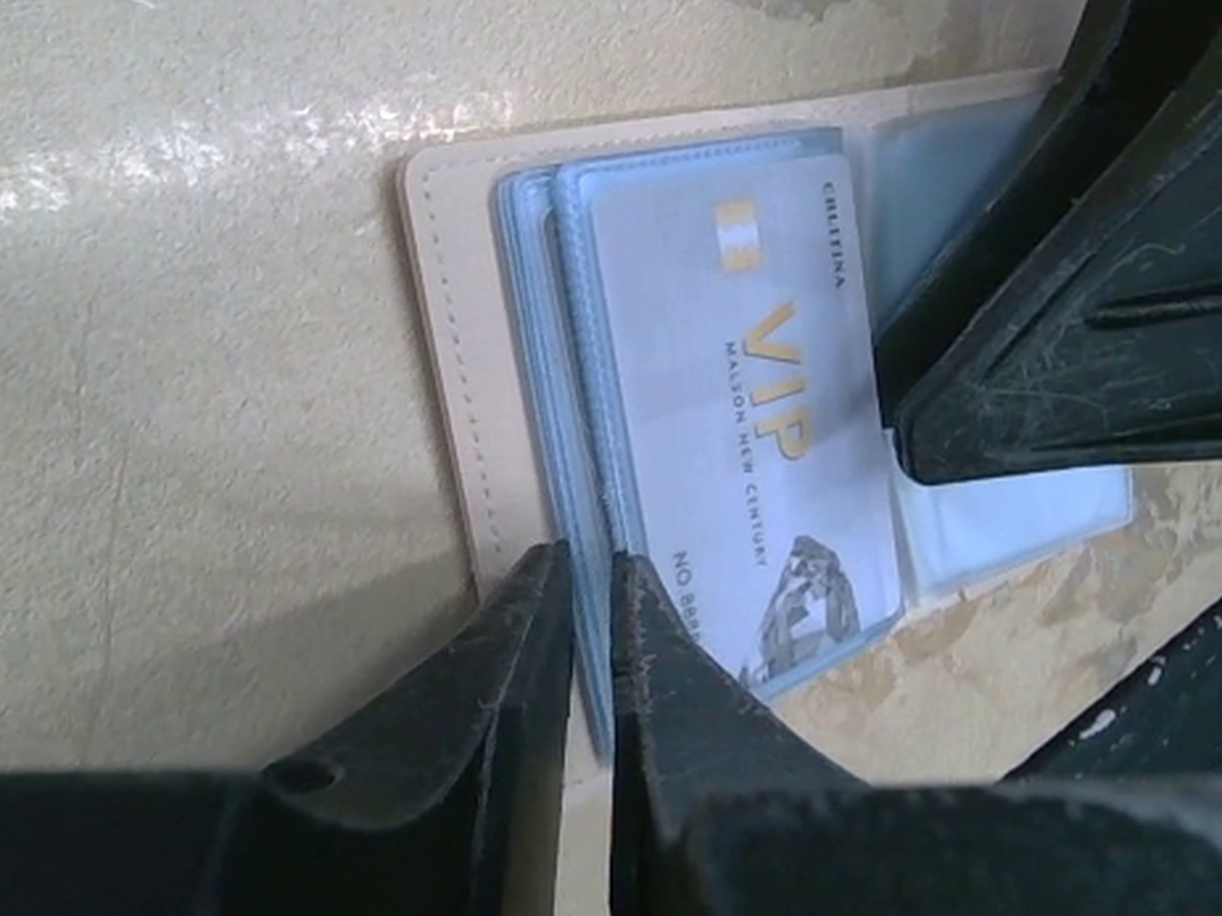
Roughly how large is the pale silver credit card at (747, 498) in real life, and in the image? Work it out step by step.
Real span: about 8.9 cm
Edges: (702, 161), (773, 693)
Span in the image = sqrt((773 - 702)^2 + (693 - 161)^2) = 537 px
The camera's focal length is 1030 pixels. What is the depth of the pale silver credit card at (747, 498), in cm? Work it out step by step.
Depth = focal length * real span / span in the image = 1030 * 8.9 / 537 = 17.1 cm
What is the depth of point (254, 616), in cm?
13.8
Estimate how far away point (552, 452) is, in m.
0.157
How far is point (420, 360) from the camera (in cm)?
14.9
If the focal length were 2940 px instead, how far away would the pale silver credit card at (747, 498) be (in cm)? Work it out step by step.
Depth = focal length * real span / span in the image = 2940 * 8.9 / 537 = 48.7 cm
